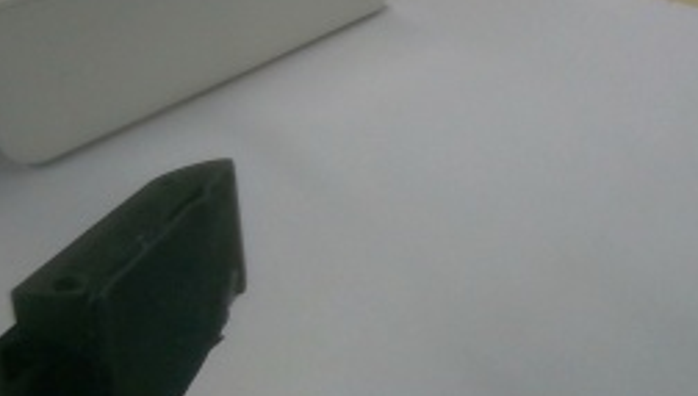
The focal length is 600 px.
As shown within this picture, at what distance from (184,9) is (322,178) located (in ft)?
0.441

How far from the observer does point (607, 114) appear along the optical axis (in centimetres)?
30.3

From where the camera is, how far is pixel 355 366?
22.8 cm

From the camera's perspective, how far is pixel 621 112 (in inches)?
11.90

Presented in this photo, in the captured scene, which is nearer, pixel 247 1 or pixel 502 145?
pixel 502 145

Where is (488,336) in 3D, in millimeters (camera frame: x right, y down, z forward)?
(52, 51, 223)

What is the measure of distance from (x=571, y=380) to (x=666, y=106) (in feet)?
0.564

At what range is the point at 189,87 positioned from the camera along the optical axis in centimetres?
38.2

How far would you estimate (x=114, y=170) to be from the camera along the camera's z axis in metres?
0.349

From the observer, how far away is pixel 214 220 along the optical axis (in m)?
0.085

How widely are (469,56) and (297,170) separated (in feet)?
0.449

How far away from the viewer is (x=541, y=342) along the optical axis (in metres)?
0.217

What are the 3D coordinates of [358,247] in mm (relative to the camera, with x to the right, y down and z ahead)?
(5, 22, 270)

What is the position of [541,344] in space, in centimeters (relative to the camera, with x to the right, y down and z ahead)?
(7.0, 5.3, 21.6)

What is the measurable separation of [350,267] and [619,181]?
129mm

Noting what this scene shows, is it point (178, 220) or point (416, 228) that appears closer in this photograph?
point (178, 220)

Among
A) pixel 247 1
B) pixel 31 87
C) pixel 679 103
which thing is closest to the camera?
pixel 679 103

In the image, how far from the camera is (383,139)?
32.5 cm

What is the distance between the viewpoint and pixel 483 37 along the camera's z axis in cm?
38.6

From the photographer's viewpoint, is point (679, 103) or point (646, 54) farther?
point (646, 54)

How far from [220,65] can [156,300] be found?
33.1cm

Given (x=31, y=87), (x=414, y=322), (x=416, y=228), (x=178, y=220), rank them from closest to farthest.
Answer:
(x=178, y=220), (x=414, y=322), (x=416, y=228), (x=31, y=87)

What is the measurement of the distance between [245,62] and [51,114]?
0.111 meters
